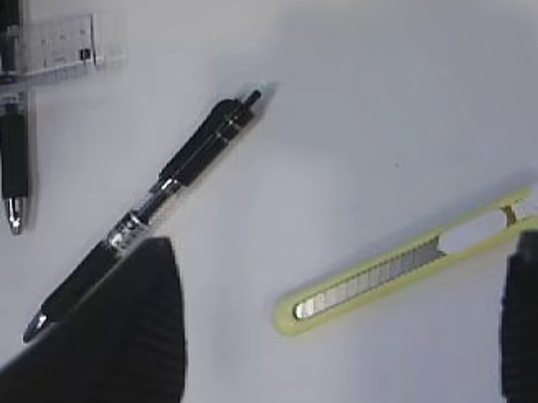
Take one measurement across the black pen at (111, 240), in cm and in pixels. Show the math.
Physical size ≈ 14.7 cm
Edge pixels: (25, 331), (258, 88)
Apparent size = √((258 − 25)² + (331 − 88)²) = 337 px
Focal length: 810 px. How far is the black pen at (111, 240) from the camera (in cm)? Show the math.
Depth = focal length × physical size / apparent size = 810 × 14.7 / 337 = 35.3 cm
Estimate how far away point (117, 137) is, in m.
0.369
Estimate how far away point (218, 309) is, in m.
0.341
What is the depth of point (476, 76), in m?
0.332
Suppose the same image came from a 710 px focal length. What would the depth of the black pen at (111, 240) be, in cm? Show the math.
Depth = focal length × physical size / apparent size = 710 × 14.7 / 337 = 31.0 cm
